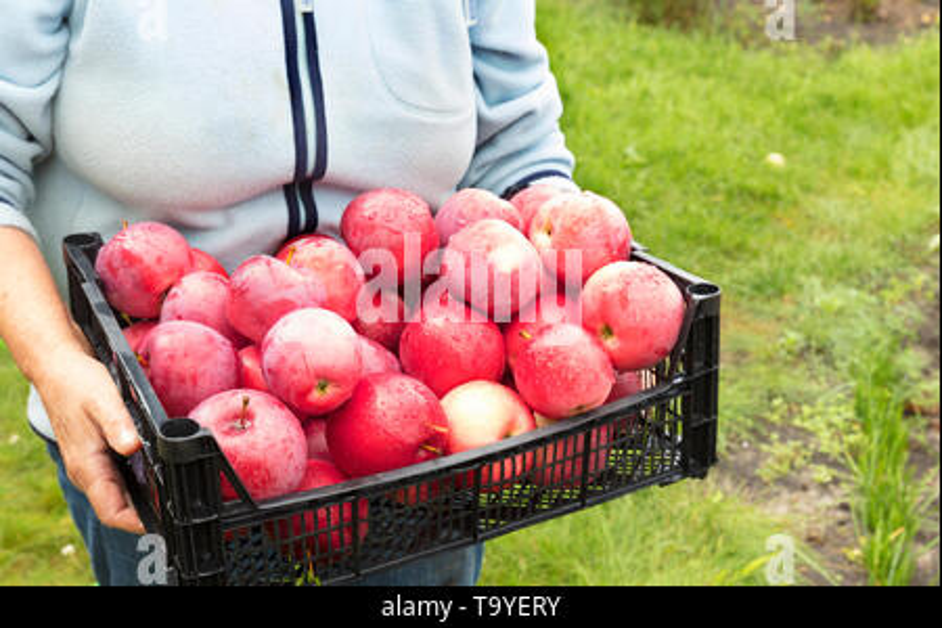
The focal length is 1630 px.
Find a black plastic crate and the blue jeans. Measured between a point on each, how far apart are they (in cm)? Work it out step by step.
Black plastic crate: at (402, 492), depth ≈ 105.6 cm
Blue jeans: at (126, 551), depth ≈ 131.4 cm
Gap in the image plane ≈ 24.6 cm
Depth gap = 131.4 - 105.6 = 25.8 cm
Straight-line distance = √(gap in the image plane² + depth gap²) = √(24.6² + 25.8²) = 35.6 cm
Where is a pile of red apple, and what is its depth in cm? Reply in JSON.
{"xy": [398, 333], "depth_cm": 120.1}
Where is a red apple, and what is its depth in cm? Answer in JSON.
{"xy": [388, 425], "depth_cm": 105.8}
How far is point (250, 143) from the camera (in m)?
1.201
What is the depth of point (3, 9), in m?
1.136
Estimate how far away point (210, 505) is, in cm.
97.8
